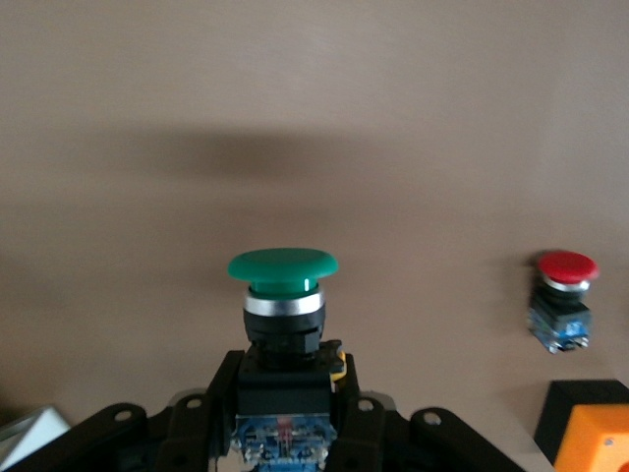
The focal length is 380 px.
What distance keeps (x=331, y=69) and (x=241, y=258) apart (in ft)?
0.538

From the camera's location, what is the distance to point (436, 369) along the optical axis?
34.5 cm

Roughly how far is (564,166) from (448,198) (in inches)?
3.63

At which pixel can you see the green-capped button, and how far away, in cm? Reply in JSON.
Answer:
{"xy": [282, 266], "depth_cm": 14.0}

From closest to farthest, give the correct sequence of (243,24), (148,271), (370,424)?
(370,424)
(243,24)
(148,271)

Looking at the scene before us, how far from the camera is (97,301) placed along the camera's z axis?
0.298 metres

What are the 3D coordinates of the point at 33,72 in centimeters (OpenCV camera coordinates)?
(-18.0, -10.5, 24.0)

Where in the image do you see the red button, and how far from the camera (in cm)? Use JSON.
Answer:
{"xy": [564, 295], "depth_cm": 29.2}

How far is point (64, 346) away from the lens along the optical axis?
1.015 ft

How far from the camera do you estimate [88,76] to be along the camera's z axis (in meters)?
0.244

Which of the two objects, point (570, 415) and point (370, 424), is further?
point (570, 415)

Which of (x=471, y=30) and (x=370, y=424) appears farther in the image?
(x=471, y=30)

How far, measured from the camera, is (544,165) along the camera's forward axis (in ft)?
0.943

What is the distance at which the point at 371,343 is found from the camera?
0.330m

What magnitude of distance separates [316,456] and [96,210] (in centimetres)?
23.1

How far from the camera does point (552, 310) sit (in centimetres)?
30.0

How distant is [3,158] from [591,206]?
43.7 centimetres

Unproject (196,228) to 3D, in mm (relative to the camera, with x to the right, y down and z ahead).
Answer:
(-90, -7, 284)

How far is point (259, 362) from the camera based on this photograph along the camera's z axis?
0.145 m
